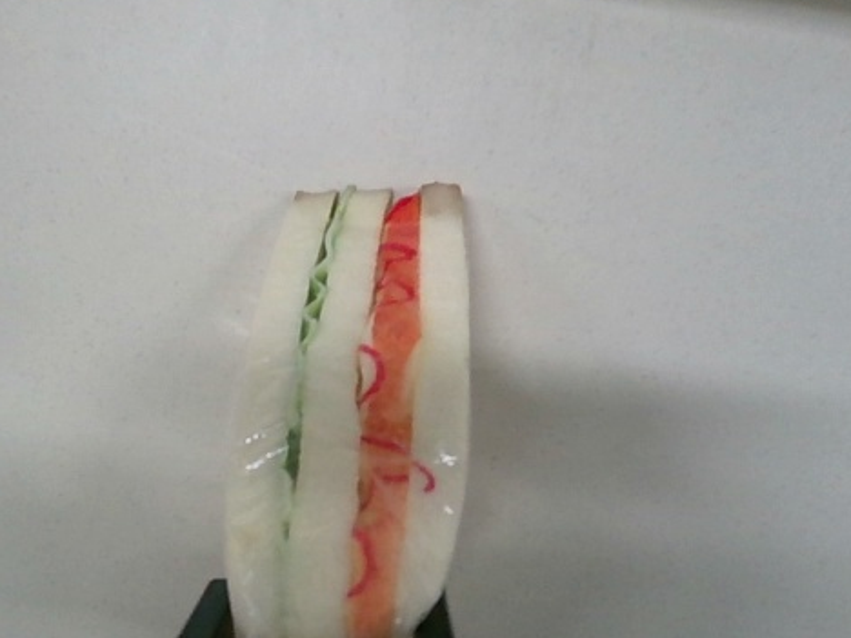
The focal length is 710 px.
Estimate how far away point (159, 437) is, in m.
0.216
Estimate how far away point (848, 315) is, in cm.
19.9
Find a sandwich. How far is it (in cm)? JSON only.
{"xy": [350, 473], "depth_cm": 13.9}
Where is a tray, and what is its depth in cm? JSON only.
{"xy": [706, 217], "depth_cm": 19.5}
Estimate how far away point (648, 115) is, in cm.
19.1
